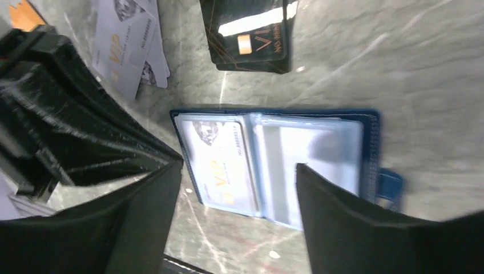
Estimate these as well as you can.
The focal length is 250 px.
If this photo were mirrored top-to-bottom, would the silvery card at (126,25) appear on the left or right of the wallet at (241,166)? Answer: left
Which way would a fan aimed from the silvery-white credit card at (212,136) at the silvery card at (126,25) push the air, right or left as seen by the camera? Answer: left
Calling sorted(objects, key=lambda o: o.y) on pixel coordinates with y pointing down, which is last, the silvery card at (126,25) or the wallet? Answer: the wallet
Reading the photo as a north-up map, which of the silvery card at (126,25) or the wallet would you reach first when walking in from its northern edge? Answer: the silvery card
